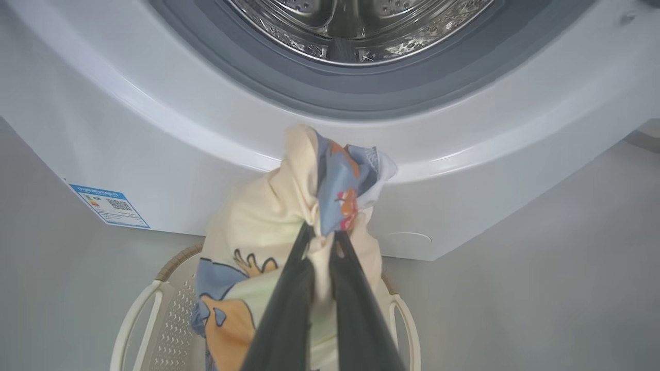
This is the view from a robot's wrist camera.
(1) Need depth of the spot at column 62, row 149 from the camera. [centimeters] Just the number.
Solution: 24.7
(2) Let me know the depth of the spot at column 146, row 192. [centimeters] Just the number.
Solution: 31.0
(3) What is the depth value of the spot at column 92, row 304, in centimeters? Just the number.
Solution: 34.1
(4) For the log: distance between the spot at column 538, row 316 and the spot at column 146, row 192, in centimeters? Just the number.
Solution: 71.5
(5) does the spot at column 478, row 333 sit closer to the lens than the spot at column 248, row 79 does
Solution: No
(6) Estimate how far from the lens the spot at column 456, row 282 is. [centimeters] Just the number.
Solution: 49.2
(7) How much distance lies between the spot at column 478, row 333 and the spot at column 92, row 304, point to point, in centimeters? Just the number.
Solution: 61.2
